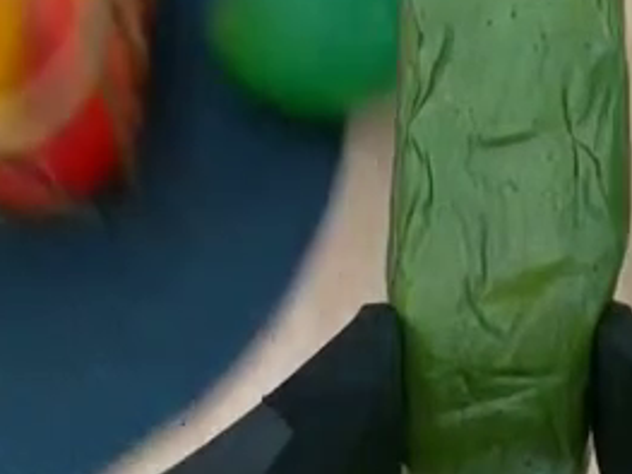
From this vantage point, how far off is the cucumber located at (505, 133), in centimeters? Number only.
9.6
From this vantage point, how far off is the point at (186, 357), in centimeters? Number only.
27.3
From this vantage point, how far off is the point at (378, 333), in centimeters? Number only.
9.5
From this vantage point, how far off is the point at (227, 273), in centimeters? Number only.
28.3
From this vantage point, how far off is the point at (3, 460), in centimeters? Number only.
26.5
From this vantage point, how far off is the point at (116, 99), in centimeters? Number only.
25.6
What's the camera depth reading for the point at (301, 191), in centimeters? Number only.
29.2
